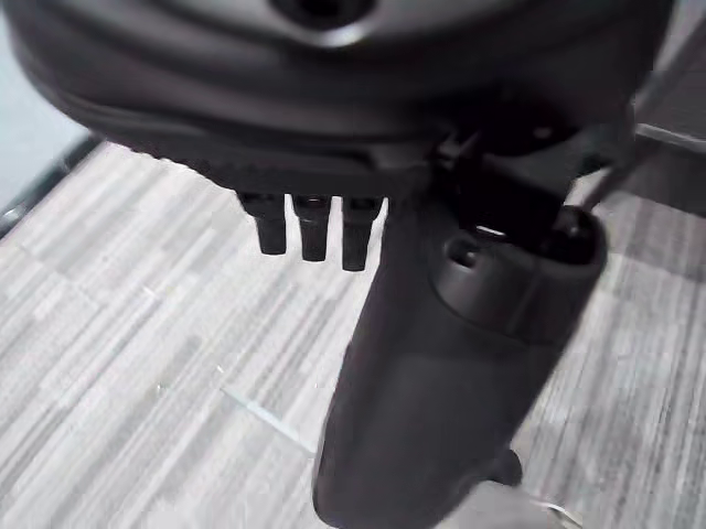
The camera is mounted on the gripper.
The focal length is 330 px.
measured depth of point (250, 306) = 66 cm.
point (591, 395) vs point (255, 189) closest = Point (255, 189).
point (599, 405) distance from lens = 49 cm.
measured depth of point (435, 447) = 10 cm.
Euclidean point (599, 405)–point (250, 306) = 60 cm.
measured depth of point (140, 189) = 86 cm.
point (177, 325) camera range = 66 cm.
